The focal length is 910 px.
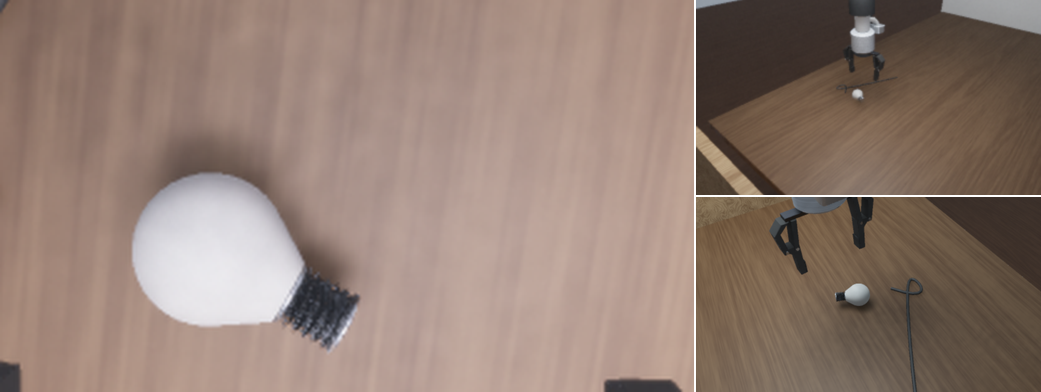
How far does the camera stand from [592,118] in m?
0.242

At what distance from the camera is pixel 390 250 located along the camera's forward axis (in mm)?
249

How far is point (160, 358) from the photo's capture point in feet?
0.839

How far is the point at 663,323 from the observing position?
25.0cm

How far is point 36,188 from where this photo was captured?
0.250 meters

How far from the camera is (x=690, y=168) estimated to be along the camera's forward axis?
0.243 metres

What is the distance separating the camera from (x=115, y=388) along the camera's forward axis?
257mm

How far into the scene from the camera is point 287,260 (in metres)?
0.224

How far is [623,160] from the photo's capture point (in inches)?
9.59
